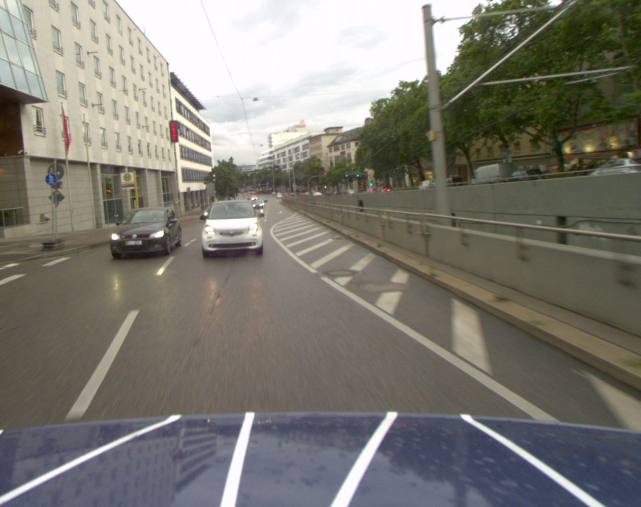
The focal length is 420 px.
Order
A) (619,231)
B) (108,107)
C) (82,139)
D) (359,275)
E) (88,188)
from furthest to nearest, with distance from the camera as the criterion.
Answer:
(108,107) > (88,188) > (82,139) > (619,231) > (359,275)

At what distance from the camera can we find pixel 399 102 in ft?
232

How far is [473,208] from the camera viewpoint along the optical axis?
83.8ft

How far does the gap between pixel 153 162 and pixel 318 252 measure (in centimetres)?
3716

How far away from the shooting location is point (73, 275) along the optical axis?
9.45 m

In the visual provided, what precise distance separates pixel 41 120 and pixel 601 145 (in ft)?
159

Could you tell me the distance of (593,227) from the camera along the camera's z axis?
16.9 m

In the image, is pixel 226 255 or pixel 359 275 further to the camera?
pixel 226 255

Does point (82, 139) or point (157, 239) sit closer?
point (157, 239)

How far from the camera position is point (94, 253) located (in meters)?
13.6

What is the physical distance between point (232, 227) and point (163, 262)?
213 cm

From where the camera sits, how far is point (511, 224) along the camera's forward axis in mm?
21956

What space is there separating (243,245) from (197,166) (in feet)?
215

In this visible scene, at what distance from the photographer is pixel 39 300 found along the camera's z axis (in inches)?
276

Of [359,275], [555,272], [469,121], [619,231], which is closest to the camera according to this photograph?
[555,272]

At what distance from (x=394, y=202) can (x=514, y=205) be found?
20066 millimetres

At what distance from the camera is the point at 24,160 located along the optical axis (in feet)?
63.6

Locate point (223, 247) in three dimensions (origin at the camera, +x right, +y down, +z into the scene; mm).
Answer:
(-2627, -166, 10806)

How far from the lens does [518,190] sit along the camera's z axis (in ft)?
68.9

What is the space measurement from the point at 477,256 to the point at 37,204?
23.4 metres

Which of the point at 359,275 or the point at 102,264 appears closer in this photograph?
the point at 359,275

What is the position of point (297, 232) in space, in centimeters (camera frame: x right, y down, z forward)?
(-125, -100, 1936)

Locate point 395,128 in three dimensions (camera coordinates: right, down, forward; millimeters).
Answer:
(11419, -20336, 69126)
